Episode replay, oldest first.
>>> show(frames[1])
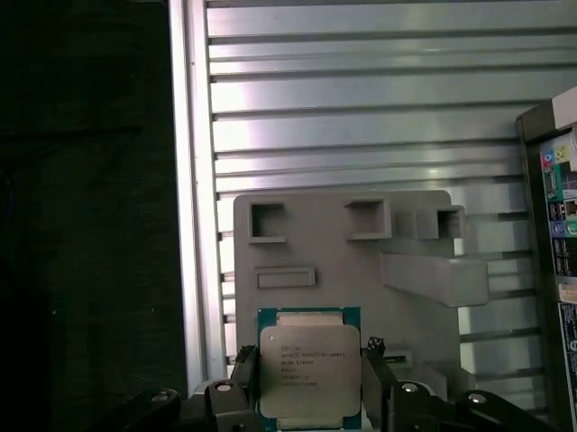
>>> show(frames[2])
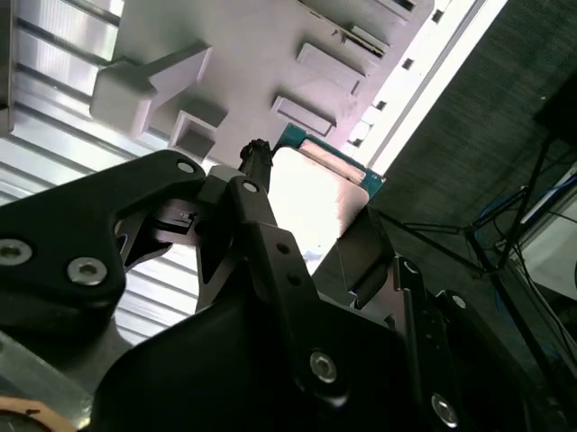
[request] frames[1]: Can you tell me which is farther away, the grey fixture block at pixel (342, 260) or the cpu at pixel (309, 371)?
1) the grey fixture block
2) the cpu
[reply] 1) the grey fixture block
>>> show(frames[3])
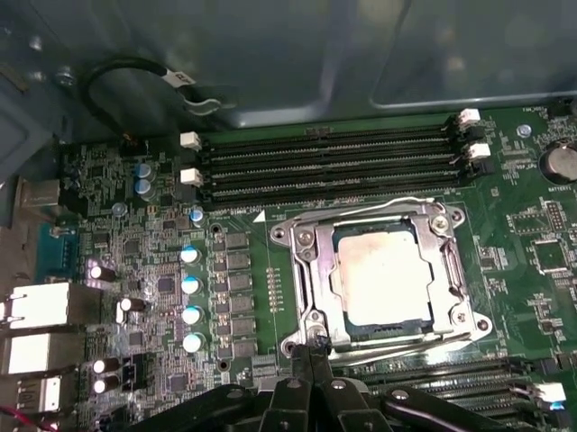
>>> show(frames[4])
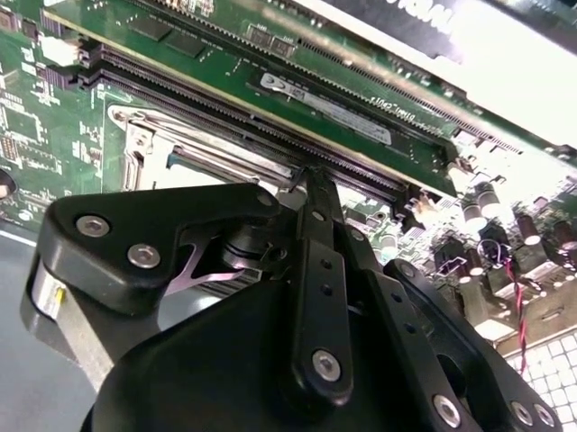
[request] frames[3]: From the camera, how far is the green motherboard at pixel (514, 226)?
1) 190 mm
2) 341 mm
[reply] 1) 190 mm
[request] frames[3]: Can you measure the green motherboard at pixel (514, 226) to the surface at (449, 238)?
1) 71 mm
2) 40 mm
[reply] 2) 40 mm
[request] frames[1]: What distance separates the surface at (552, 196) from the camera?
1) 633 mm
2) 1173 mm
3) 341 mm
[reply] 3) 341 mm
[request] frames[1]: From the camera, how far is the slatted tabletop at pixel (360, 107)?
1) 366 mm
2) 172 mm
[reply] 1) 366 mm
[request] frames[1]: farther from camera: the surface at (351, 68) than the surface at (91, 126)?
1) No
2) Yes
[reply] 1) No
